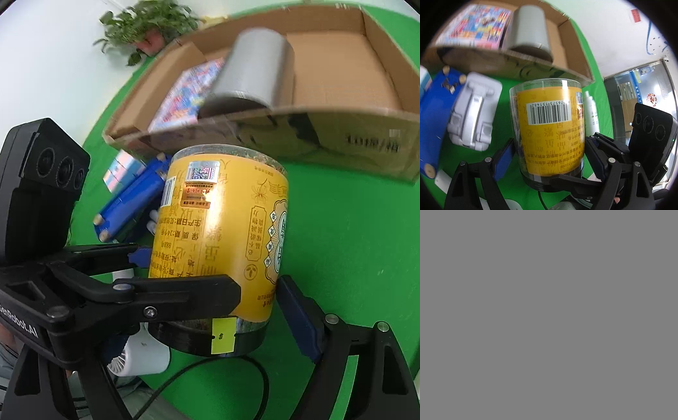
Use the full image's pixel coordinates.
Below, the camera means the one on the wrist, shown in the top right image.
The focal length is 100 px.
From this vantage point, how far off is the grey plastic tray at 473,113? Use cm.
It's 9.8cm away.
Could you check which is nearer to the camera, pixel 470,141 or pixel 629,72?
Pixel 470,141 is closer to the camera.
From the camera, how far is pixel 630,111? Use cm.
I'd estimate 173.6cm.
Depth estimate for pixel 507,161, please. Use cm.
About 8.5cm from the camera.
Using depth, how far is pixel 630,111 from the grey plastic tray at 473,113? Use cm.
256.8cm or so.
